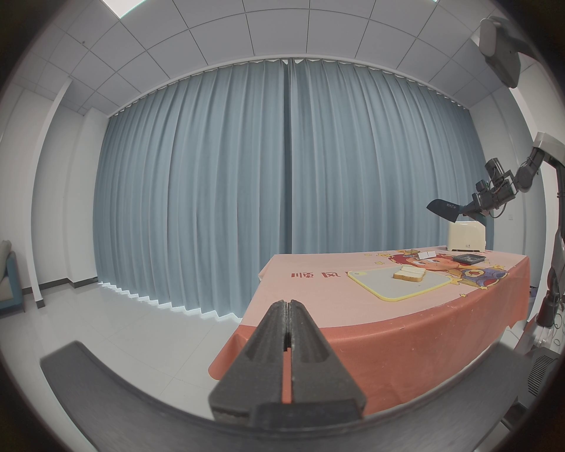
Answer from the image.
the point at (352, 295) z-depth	29.1cm
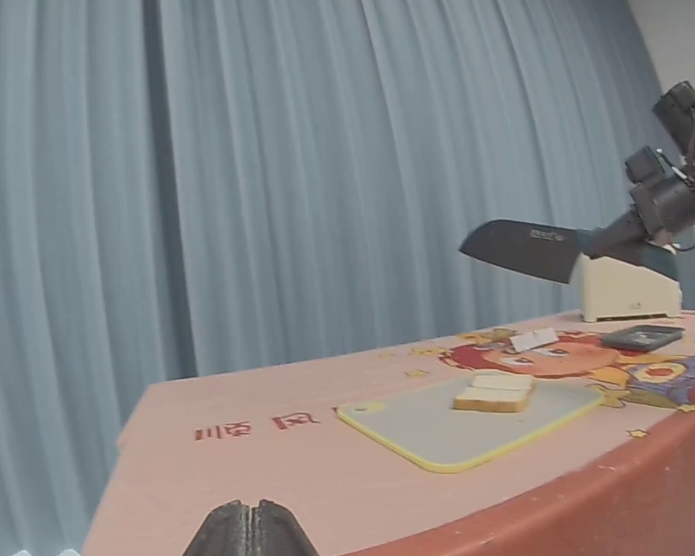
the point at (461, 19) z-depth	157.5cm
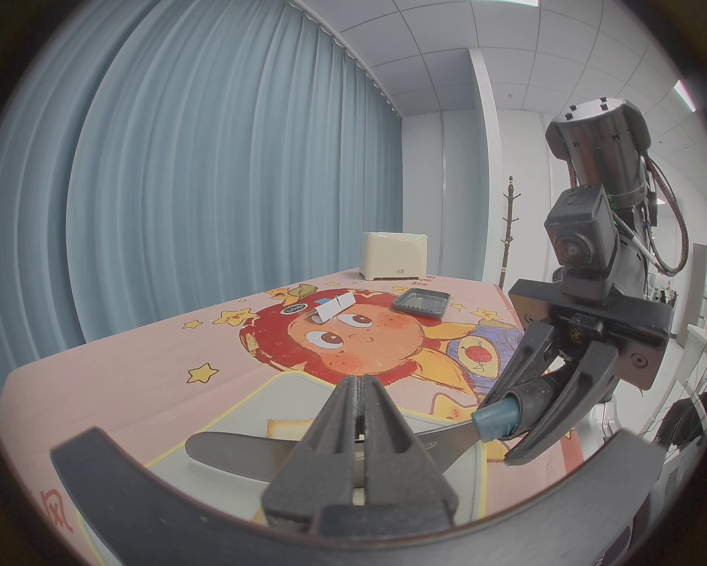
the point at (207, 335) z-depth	24.6cm
